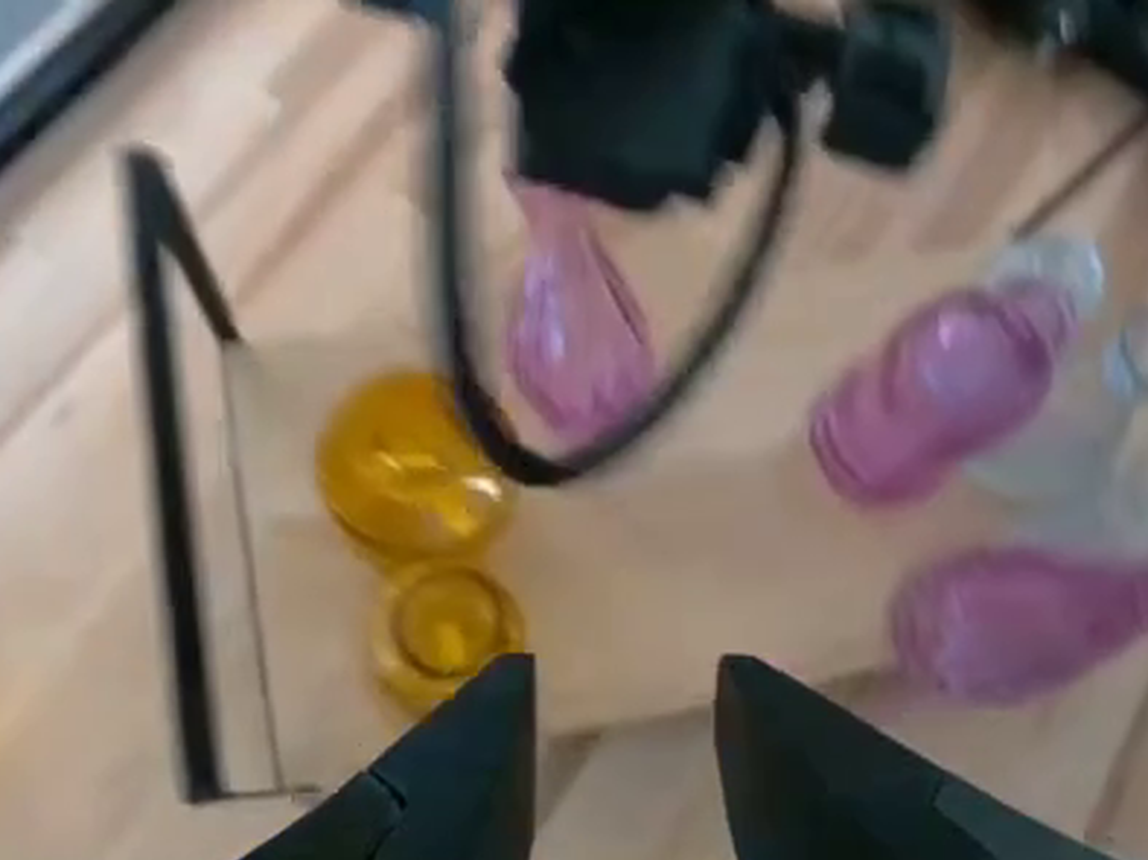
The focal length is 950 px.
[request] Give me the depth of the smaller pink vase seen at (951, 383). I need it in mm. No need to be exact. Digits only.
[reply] 353
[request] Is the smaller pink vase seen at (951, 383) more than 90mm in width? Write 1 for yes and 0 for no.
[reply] 0
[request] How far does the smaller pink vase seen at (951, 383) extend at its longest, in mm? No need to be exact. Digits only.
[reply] 120
